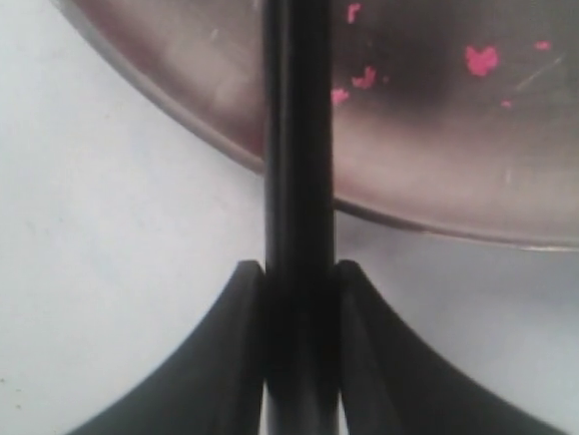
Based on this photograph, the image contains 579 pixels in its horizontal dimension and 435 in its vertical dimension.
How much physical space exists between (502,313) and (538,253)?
0.066 ft

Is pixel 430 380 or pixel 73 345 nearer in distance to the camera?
pixel 430 380

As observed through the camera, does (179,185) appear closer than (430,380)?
No

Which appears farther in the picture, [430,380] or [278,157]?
[278,157]

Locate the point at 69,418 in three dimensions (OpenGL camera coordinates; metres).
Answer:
(-0.081, -0.074, -0.189)

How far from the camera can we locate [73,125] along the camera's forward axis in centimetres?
14.7

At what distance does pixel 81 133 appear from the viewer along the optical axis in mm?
148

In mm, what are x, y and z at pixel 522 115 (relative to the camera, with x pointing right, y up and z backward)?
(56, 24, -118)

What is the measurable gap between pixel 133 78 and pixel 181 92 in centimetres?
1.5

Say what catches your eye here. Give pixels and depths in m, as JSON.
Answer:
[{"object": "knife handle", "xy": [299, 227], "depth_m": 0.111}]

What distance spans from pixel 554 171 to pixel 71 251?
144mm

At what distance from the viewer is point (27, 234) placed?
165 millimetres

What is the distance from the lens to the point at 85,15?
0.415 ft

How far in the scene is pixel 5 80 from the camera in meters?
0.15

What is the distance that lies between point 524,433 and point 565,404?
0.10 metres

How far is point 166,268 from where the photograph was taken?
158 mm

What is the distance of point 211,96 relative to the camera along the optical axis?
0.417 ft

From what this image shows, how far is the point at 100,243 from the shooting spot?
0.16 m
